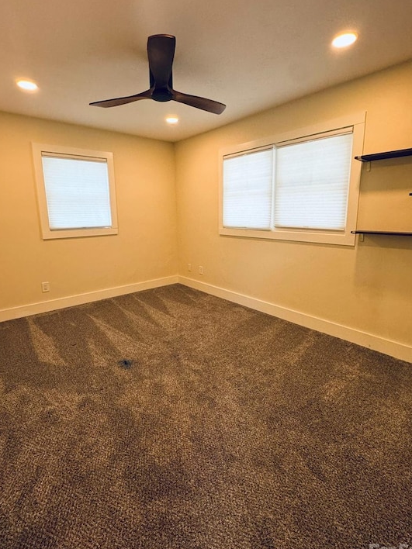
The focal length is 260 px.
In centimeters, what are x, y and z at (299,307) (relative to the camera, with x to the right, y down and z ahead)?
(110, 38, 314)

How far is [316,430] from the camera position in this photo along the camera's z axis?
1702 mm

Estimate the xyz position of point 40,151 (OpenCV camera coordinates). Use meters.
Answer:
(-2.07, -1.55, 3.12)

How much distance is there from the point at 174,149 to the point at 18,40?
2813mm

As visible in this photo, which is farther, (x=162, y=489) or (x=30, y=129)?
(x=30, y=129)

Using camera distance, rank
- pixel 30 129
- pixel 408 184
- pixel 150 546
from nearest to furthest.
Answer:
pixel 150 546
pixel 408 184
pixel 30 129

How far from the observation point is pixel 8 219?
307 cm

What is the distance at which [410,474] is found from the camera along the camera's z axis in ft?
4.73

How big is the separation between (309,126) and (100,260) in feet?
10.6

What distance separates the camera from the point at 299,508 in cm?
128

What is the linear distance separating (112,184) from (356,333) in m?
3.65

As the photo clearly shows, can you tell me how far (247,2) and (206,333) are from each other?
2.69 meters

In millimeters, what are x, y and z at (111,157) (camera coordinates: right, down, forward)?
(-1387, -1729, 3668)

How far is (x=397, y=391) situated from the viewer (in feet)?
6.72

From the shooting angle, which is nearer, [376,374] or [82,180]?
[376,374]

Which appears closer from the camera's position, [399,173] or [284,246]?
[399,173]

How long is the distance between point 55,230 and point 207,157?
2.39m

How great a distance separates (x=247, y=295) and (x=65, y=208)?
2776 mm

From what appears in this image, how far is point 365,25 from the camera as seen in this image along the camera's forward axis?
159 centimetres

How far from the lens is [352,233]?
251 cm

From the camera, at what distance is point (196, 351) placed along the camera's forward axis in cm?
257

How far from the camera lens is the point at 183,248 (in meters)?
4.65

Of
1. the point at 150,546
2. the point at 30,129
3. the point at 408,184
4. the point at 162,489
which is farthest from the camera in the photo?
the point at 30,129
